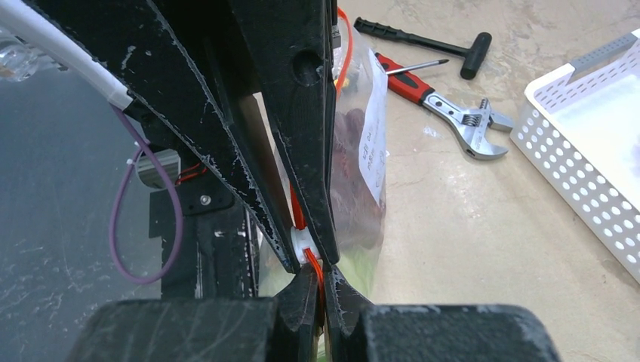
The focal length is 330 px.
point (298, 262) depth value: 12.6 centimetres
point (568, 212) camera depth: 36.6 centimetres
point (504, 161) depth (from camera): 40.1 centimetres
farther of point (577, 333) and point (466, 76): point (466, 76)
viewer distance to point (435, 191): 39.8 centimetres
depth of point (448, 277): 35.7 centimetres
